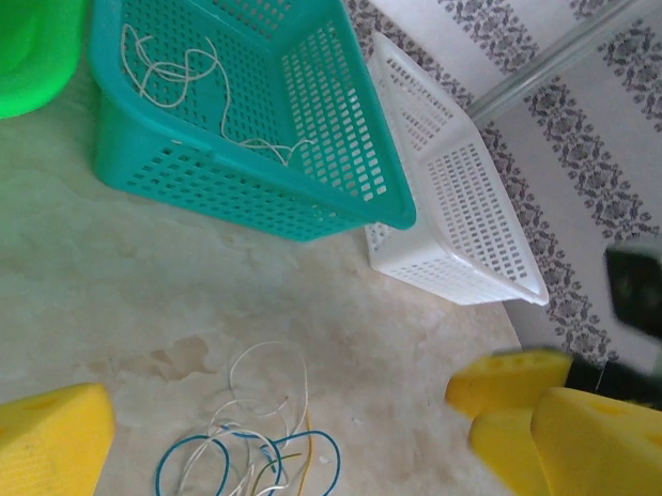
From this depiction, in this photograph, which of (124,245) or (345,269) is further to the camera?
(345,269)

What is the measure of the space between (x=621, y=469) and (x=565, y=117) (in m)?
0.831

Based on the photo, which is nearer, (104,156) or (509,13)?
(104,156)

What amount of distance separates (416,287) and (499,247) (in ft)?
0.492

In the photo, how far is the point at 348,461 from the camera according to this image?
0.320 metres

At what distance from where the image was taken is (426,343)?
18.90 inches

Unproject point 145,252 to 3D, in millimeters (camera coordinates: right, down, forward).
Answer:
(-125, 3, 281)

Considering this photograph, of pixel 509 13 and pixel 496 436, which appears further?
pixel 509 13

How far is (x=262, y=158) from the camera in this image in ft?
0.795

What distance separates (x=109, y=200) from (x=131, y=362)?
11.2cm

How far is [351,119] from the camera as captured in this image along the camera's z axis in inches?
16.74

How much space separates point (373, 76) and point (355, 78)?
81 mm

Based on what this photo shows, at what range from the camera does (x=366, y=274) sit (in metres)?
0.459

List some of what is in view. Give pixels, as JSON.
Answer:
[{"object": "whitish cable", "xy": [187, 79]}]

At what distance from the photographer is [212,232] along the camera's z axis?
13.04 inches

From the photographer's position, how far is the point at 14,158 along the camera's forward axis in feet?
0.809

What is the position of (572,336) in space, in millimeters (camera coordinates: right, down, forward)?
(401, 147, 702)

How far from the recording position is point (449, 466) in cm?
40.4
